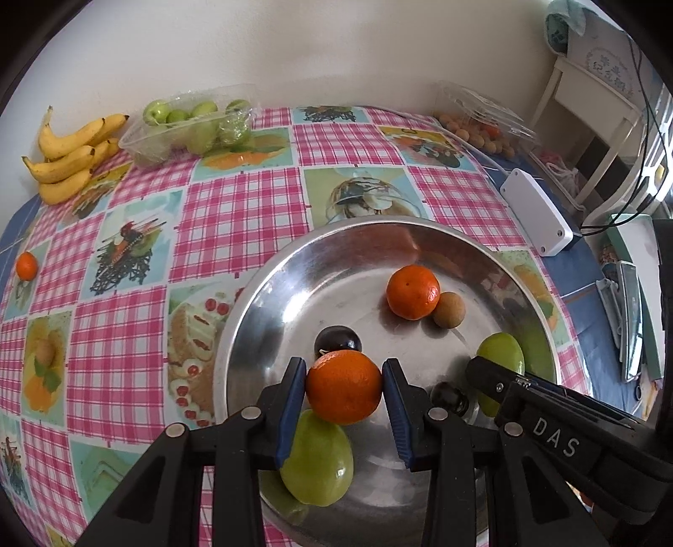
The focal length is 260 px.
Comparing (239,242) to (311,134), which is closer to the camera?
(239,242)

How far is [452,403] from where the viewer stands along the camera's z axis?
0.14 meters

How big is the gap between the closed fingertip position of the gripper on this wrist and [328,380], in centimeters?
2.3

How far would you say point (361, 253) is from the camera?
7.41 inches

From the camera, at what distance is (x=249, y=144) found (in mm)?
272

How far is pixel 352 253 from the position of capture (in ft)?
0.61

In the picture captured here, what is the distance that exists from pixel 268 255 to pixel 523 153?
57.0cm

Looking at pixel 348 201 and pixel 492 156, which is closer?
pixel 348 201

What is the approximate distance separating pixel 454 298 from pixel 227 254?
0.581 feet

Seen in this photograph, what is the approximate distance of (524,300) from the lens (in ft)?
0.55

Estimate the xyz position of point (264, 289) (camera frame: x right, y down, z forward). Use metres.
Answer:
(-0.046, -0.004, 0.149)

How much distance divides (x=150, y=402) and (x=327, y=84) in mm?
469

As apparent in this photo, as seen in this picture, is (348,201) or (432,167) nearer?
(348,201)

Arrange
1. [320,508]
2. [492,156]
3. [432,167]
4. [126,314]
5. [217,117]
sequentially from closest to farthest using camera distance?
[320,508]
[126,314]
[217,117]
[432,167]
[492,156]

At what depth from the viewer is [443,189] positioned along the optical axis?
263 millimetres

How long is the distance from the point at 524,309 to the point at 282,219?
0.22 m

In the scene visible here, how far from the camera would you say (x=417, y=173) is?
0.880ft

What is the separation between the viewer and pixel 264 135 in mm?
288

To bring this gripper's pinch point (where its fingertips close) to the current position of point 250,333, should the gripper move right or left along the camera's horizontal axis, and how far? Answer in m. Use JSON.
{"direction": "left", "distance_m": 0.052}

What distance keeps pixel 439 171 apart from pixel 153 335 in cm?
34.3

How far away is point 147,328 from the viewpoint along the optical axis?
0.16 meters

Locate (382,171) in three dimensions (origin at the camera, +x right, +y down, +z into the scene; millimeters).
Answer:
(46, -137, 260)

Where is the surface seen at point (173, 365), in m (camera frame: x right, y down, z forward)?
(-0.117, 0.049, 0.148)

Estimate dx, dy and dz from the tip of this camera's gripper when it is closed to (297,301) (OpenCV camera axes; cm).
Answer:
(-2.9, -3.1, 4.1)

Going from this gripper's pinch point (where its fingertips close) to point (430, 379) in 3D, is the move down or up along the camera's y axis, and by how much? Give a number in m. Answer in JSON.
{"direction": "down", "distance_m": 0.023}

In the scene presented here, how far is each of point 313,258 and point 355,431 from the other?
0.12 meters

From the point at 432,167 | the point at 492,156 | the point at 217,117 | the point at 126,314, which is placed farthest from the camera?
the point at 492,156
